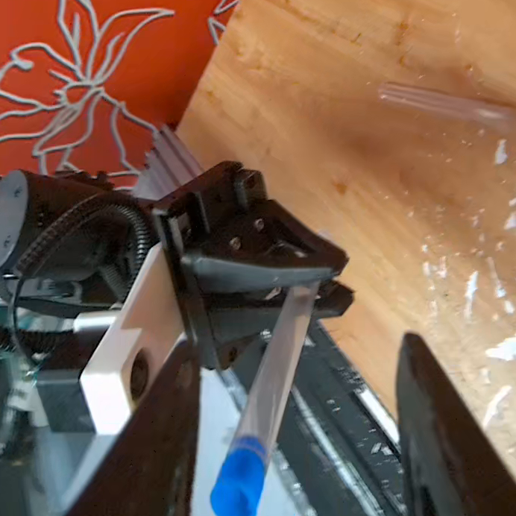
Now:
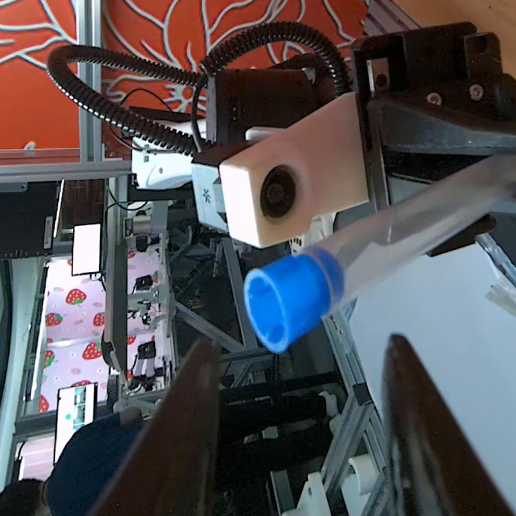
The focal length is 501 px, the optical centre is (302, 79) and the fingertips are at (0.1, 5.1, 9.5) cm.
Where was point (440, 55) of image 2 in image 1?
[224, 198]
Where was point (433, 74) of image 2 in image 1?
[221, 214]
